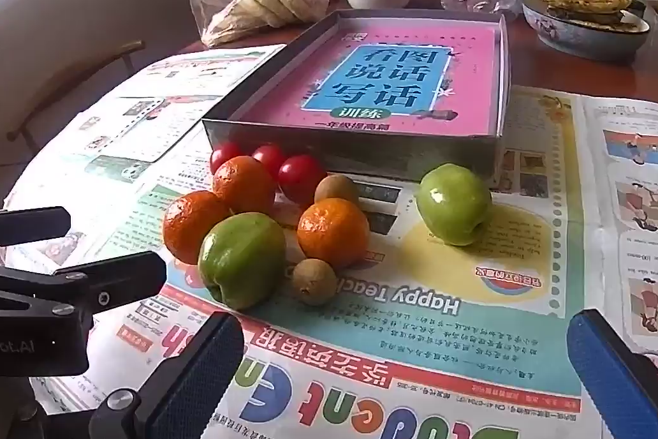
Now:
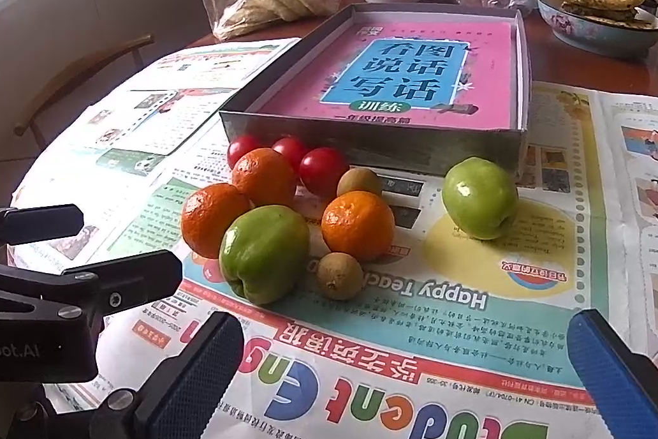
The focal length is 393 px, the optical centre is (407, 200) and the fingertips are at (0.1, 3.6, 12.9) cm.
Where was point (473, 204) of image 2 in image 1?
[445, 211]
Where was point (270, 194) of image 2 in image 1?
[249, 201]
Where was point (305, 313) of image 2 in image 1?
[280, 318]
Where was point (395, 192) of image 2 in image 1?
[372, 198]
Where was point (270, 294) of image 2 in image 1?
[247, 299]
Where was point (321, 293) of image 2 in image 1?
[297, 298]
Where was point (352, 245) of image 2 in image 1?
[327, 252]
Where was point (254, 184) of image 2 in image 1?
[233, 191]
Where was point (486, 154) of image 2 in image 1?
[462, 160]
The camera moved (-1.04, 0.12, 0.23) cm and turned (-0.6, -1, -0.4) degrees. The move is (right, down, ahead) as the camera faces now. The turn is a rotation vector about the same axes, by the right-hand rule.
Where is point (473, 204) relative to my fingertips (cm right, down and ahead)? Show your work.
Same point in image 1: (445, 211)
Lens distortion: small
Corrected for the turn = (445, 211) rotated by (0.6, 1, 0.4) degrees = (452, 207)
Disparity in x = 452 - 473 = -21 px
Pixels from centre = 452 - 407 = 45 px
Depth = (focal length * move right - pixels from centre * move ahead) / disparity = (393 * (-1.04) - 45 * 0.23) / (-21) = (-408.72 - 10.35) / (-21) = -419.07 / (-21) = 20.0 cm
Right of the camera = (x - centre x) * depth / focal length = (473 - 407) * 20.0 / 393 = 3.4 cm
Down from the camera = (y - centre y) * depth / focal length = (204 - 200) * 20.0 / 393 = 0.2 cm
Offset = (right, down, depth) - fingertips = (3.4, 0.2, 20.0) - (0.1, 3.6, 12.9) = (3.3, -3.4, 7.1) cm
Between the fingers? no
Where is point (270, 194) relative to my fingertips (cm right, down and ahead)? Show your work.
Same point in image 1: (249, 201)
Lens distortion: too large to triangulate
Depth ≈ 22.1 cm
Right of the camera ≈ -8.1 cm
Down from the camera ≈ -0.4 cm
Offset = (right, down, depth) - fingertips = (-8.1, -0.4, 22.1) - (0.1, 3.6, 12.9) = (-8.2, -4.0, 9.2) cm
Between the fingers? no
